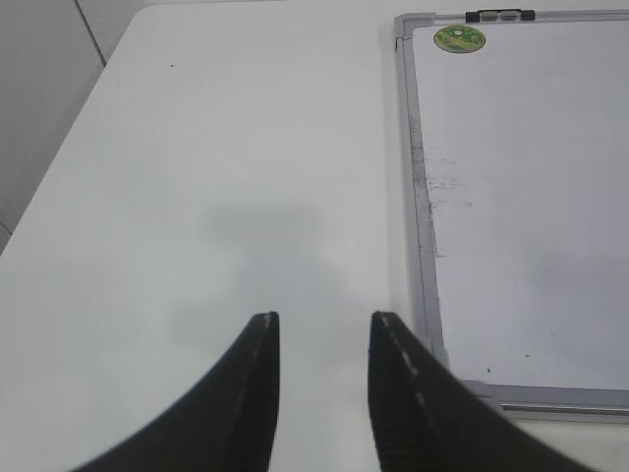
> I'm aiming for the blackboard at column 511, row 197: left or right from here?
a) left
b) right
b
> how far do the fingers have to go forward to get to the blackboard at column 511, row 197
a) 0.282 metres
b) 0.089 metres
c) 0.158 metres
a
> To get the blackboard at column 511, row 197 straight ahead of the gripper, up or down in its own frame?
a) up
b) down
b
